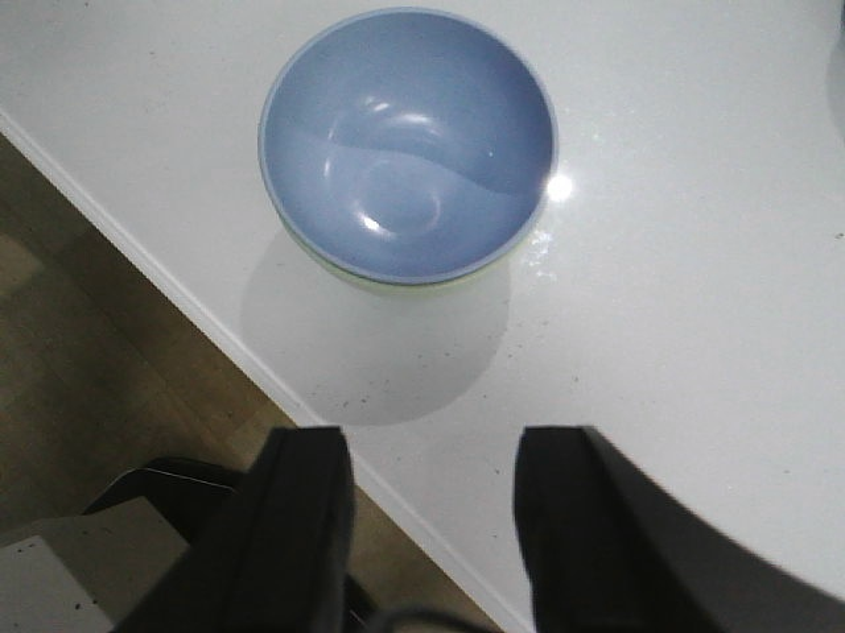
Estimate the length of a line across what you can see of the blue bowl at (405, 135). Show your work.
Real size ~ 13.1 cm
Edge pixels: (267, 100), (542, 189)
Size in pixels = sqrt((542 - 267)**2 + (189 - 100)**2) = 289 px
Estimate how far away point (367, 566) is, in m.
1.048
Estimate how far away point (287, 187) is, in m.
0.301
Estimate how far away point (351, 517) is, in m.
0.107
